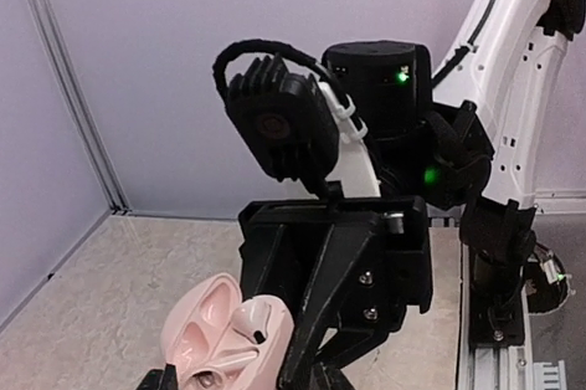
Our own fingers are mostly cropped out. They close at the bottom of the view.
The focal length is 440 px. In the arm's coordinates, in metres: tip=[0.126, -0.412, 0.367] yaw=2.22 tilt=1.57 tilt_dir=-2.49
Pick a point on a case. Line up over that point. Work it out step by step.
Case: at (248, 381)
Where the gripper would land: below the picture
Error right in the picture ≈ -0.006 m
Error up in the picture ≈ 0.031 m
Picture right, in the arm's axes = (cos(yaw), sin(yaw)) = (cos(2.22), sin(2.22)) = (-0.605, 0.797)
Picture up, in the arm's axes = (-sin(yaw), cos(yaw)) = (-0.797, -0.605)
Move = error right × picture right + error up × picture up = -0.006 × (-0.605, 0.797) + 0.031 × (-0.797, -0.605) = (-0.021, -0.024) m
New position = tip + move = (0.126, -0.412) + (-0.021, -0.024) = (0.105, -0.436) m
Distance to move = √((-0.021)² + (-0.024)²) = 0.032 m
Lined up before moving (within 0.02 m)? 0.032 ≥ 0.02, so no
